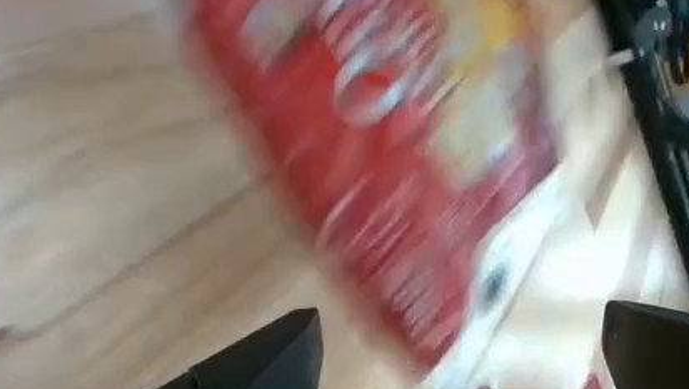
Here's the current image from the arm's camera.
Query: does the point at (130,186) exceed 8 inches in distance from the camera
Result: No.
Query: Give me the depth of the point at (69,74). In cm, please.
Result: 15.0 centimetres.
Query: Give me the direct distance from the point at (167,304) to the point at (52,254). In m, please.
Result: 0.034 metres.
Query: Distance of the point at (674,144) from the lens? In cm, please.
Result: 54.3 centimetres.
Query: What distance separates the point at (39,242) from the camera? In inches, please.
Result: 5.4 inches.
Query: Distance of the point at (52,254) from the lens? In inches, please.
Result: 5.5 inches.
